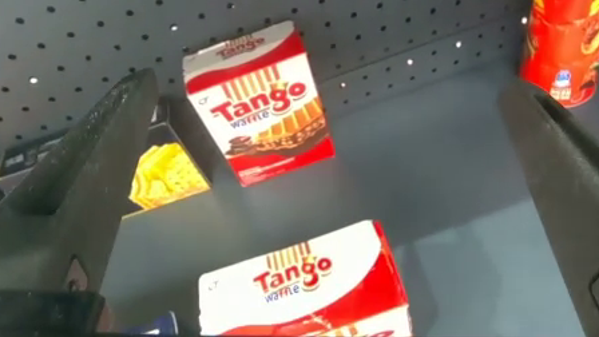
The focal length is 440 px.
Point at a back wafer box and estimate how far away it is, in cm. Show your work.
Position in the image: (260, 106)
Opposite edges: (204, 124), (315, 86)
Apparent size = √((315 - 204)² + (124 - 86)²) = 117 px
Physical size ≈ 9.7 cm
Distance from the camera = focal length × physical size / apparent size = 440 × 9.7 / 117 = 36.5 cm
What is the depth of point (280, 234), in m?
0.392
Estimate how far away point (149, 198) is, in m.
0.431
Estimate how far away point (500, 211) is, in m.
0.362
